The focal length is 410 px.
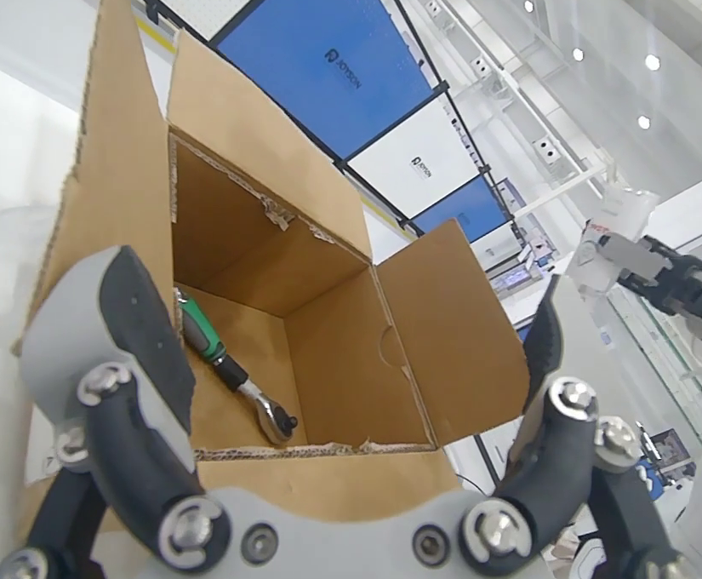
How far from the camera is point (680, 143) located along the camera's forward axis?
5.607m

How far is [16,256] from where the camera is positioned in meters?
0.311

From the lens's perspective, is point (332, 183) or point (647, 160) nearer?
point (332, 183)

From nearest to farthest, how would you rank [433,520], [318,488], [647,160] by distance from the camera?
[433,520]
[318,488]
[647,160]

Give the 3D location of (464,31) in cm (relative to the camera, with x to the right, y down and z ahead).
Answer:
(185.6, -421.2, 630.2)

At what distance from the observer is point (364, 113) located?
9.977 ft

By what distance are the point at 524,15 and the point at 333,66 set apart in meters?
5.797

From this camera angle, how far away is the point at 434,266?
47.9 cm

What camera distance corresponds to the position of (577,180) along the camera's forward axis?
19.671 ft

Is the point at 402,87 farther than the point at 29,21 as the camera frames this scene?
Yes

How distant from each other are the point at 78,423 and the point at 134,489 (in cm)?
2.4

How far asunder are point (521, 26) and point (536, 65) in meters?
0.754

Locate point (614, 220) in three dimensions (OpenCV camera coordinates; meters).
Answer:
(0.229, -0.059, 0.348)

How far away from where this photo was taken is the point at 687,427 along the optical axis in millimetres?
6079

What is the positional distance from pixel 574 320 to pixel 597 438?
0.033 metres

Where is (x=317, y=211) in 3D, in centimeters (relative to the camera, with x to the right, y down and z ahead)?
(-3.5, -8.5, 43.7)

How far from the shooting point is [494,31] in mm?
6494

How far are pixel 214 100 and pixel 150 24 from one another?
2280mm

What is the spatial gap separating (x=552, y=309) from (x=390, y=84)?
10.327ft

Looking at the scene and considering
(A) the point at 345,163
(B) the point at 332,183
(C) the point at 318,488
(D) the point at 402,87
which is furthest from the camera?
(A) the point at 345,163

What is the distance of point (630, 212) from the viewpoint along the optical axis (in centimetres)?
34.2

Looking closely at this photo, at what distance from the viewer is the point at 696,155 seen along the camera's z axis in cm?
549.5
